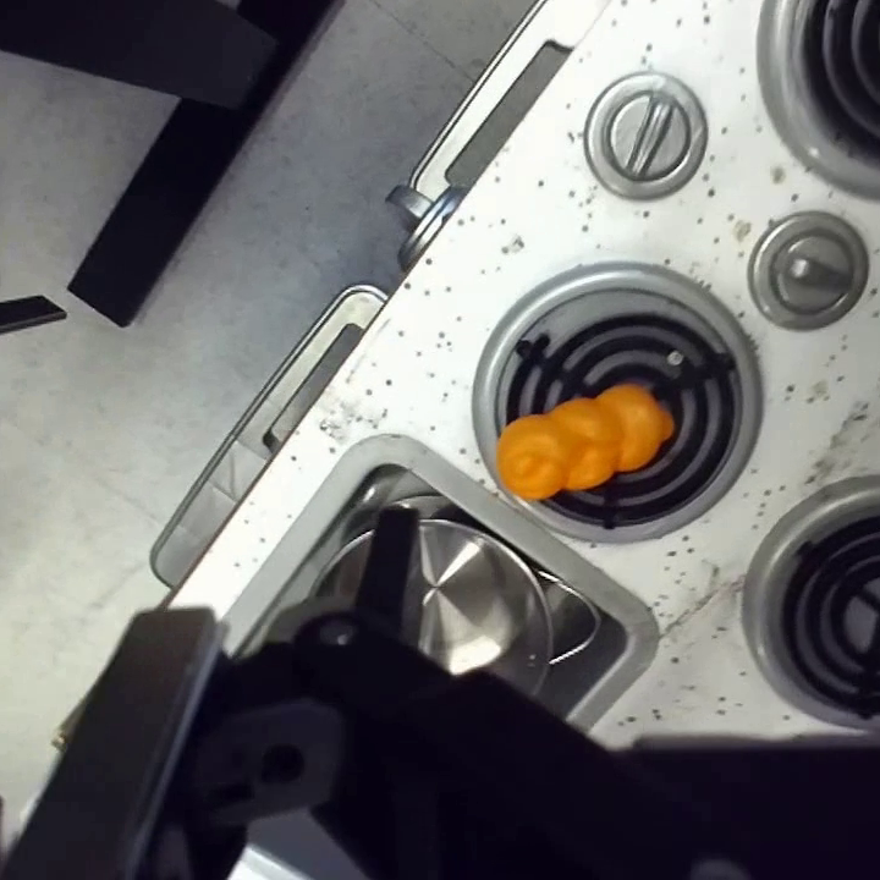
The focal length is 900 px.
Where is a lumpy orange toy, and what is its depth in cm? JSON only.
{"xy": [578, 444], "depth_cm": 38.4}
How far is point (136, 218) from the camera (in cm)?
95.3
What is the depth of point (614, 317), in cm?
40.3
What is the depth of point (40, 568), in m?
1.10
